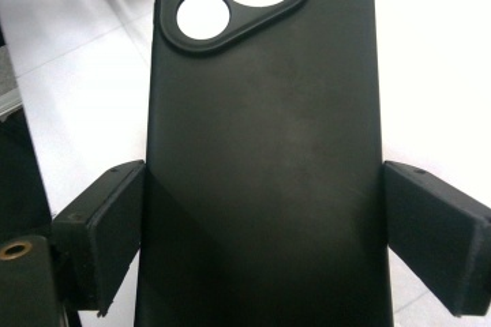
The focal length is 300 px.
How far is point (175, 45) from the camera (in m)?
0.08
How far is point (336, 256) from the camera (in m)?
0.08
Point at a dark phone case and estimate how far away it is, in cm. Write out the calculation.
Location: (263, 252)
Edge pixels: (147, 163), (381, 163)
Span in the image = 381 − 147 = 234 px
Real span ≈ 6.5 cm
Distance = focal length × real span ÷ span in the image = 300 × 6.5 ÷ 234 = 8.3 cm
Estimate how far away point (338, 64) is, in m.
0.09
